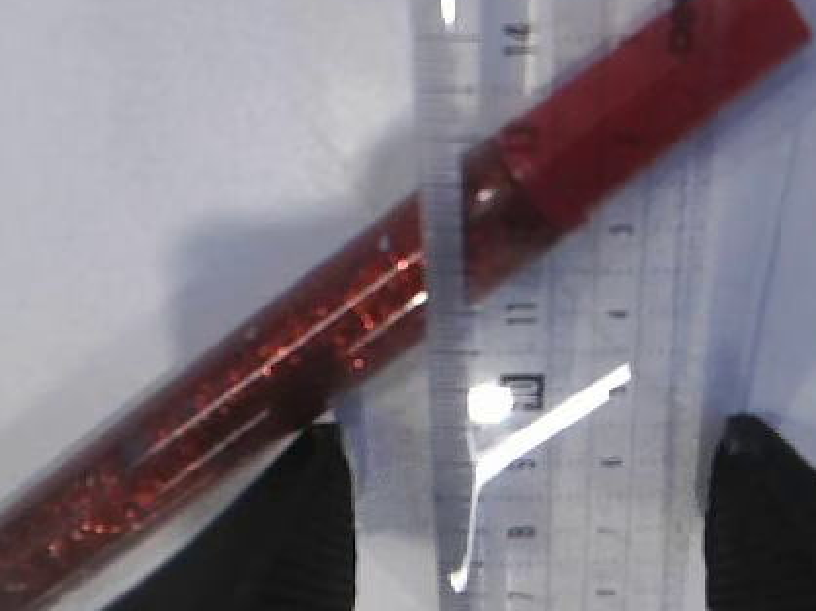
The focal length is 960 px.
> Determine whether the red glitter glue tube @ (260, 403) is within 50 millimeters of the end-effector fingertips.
Yes.
